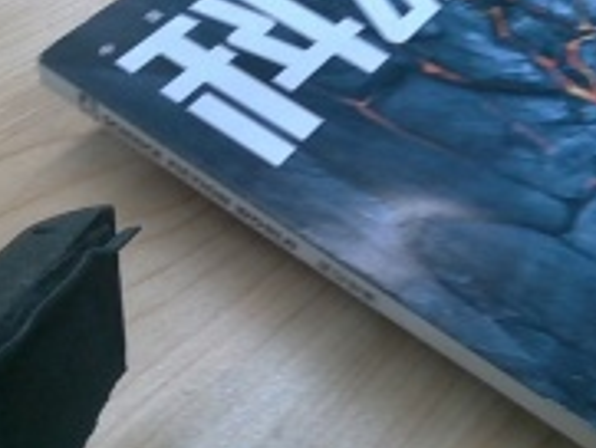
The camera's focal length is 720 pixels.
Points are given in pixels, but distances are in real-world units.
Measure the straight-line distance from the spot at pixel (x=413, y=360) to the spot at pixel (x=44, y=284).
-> 3 inches
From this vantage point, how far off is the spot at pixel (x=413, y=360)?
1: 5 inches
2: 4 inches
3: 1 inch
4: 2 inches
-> 1: 5 inches
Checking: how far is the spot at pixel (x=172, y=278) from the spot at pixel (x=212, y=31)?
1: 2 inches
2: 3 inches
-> 1: 2 inches
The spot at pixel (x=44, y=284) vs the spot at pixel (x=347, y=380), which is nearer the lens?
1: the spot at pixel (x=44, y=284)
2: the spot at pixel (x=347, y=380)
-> 1: the spot at pixel (x=44, y=284)
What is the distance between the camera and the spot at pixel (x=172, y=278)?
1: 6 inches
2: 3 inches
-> 1: 6 inches
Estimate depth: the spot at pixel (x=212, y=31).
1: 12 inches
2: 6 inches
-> 2: 6 inches
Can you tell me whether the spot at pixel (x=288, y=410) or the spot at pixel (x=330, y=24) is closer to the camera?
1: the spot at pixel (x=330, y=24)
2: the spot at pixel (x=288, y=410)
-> 2: the spot at pixel (x=288, y=410)
